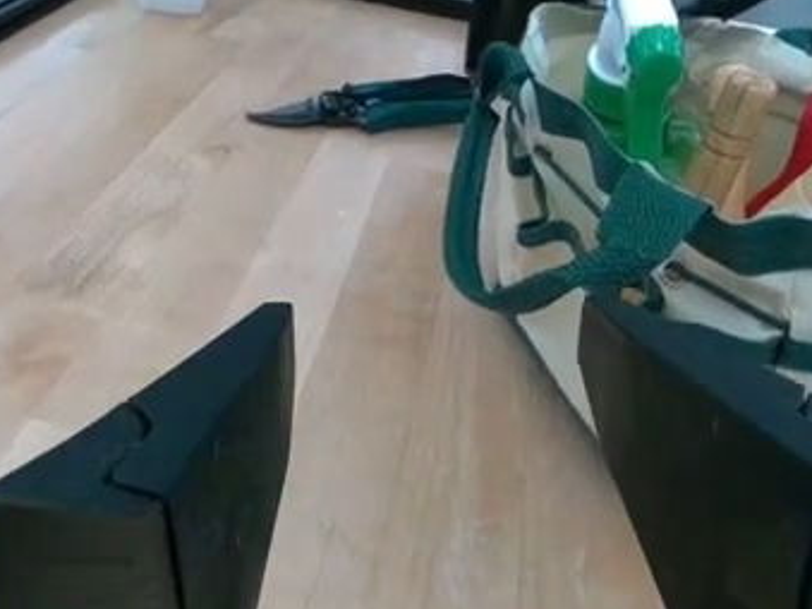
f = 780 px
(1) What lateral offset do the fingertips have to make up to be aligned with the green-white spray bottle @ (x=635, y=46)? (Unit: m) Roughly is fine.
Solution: right: 0.07 metres
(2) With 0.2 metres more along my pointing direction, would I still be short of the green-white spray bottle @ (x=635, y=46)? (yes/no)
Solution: no
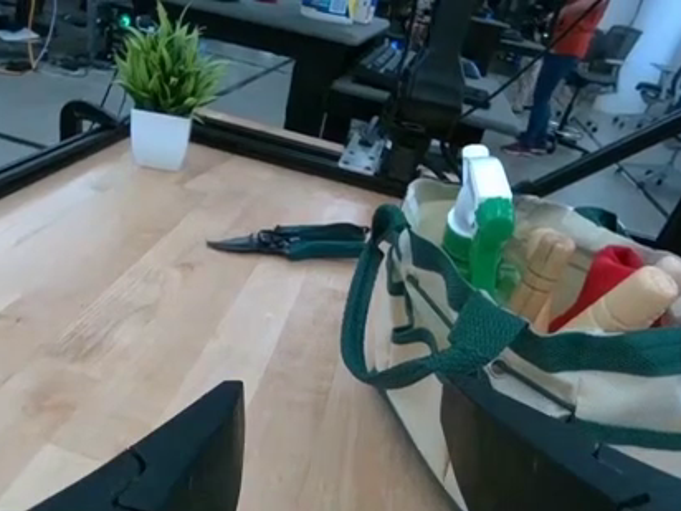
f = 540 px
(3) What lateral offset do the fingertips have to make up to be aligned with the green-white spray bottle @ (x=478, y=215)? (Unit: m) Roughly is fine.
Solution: right: 0.07 metres
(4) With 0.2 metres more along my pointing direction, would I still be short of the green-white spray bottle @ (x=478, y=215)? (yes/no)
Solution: no
